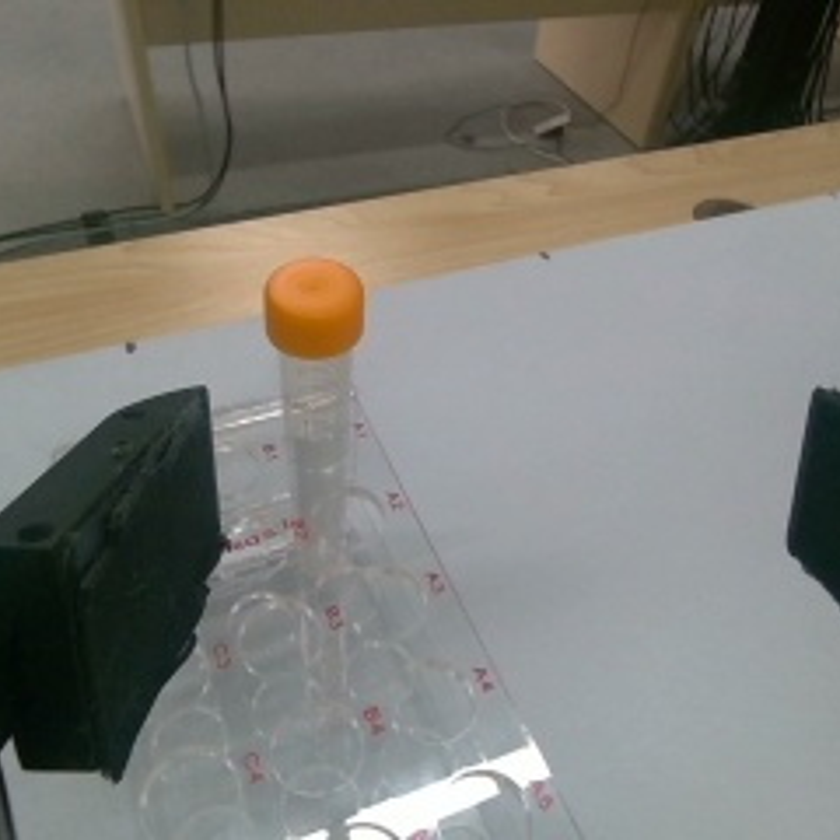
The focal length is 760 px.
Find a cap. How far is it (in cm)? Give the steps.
Pixel: (313, 306)
Endpoints: (264, 308), (365, 308)
Span in pixels = 365 − 264 = 101 px
Real span ≈ 2.1 cm
Distance = focal length × real span / span in pixels = 760 × 2.1 / 101 = 15.8 cm
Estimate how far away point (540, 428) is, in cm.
30.1
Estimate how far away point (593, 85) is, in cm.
199.8
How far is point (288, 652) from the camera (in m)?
0.16
